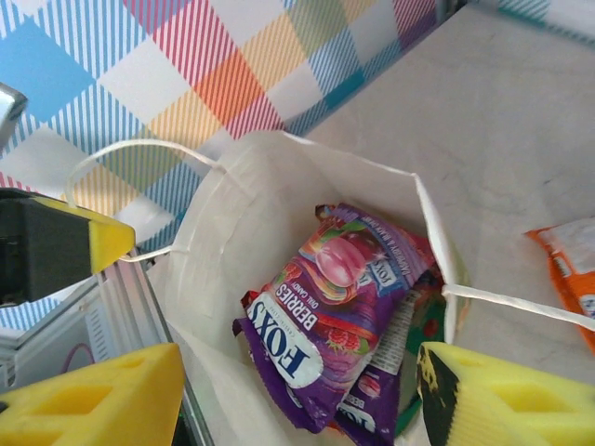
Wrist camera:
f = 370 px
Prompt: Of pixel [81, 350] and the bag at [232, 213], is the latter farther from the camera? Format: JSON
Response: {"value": false}

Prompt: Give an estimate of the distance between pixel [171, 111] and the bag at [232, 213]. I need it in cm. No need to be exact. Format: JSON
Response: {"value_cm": 30}

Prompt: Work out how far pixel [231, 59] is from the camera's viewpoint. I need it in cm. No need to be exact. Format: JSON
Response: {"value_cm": 53}

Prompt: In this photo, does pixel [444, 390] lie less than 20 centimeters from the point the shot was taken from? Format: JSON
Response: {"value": true}

